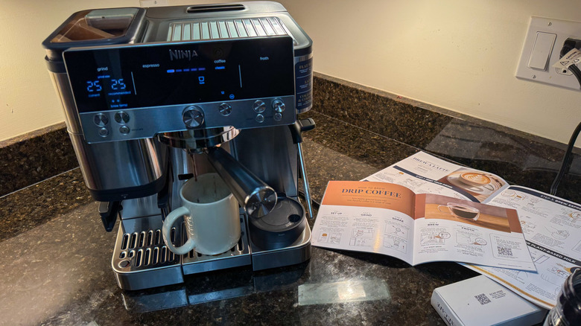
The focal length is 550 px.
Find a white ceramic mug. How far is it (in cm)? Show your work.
Position in the image: (205, 216)
Edge pixels: (198, 251), (214, 173)
Size in pixels = √((214 - 198)² + (251 - 173)²) = 80 px
True size ≈ 9.8 cm
Distance = focal length · true size / size in pixels = 550 · 9.8 / 80 = 67.4 cm
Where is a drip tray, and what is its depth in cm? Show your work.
Position in the image: (170, 268)
Edge pixels: (112, 257), (309, 251)
Size in pixels = √((309 - 112)² + (257 - 251)²) = 197 px
True size ≈ 24.8 cm
Distance = focal length · true size / size in pixels = 550 · 24.8 / 197 = 69.2 cm
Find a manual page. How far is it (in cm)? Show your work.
Position in the image: (418, 225)
Edge pixels: (319, 211), (525, 243)
Size in pixels = √((525 - 319)² + (243 - 211)²) = 208 px
True size ≈ 29.0 cm
Distance = focal length · true size / size in pixels = 550 · 29.0 / 208 = 76.7 cm
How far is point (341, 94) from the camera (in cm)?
109.2
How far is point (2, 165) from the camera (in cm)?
86.2
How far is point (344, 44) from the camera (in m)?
1.070
